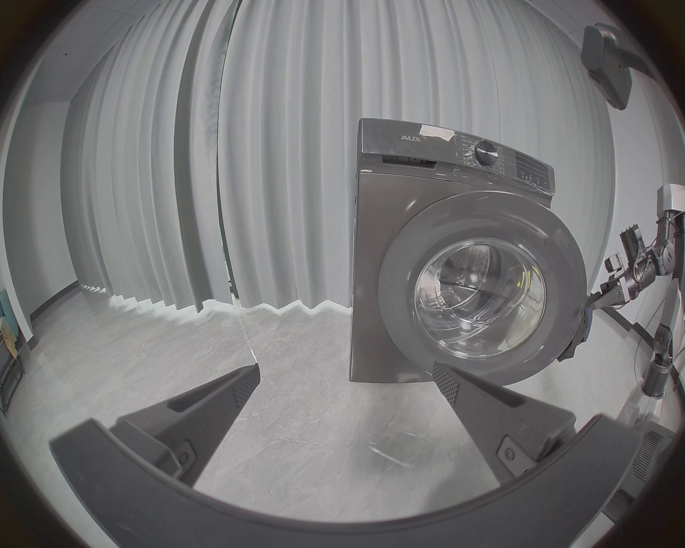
From the lens, the spot at <270, 275> is about 40.9 inches away.
The picture puts the spot at <436, 323> at a depth of 20.8 inches.
In the depth comparison of the spot at <294, 148> and the spot at <318, 286>, the closer one is the spot at <294, 148>.
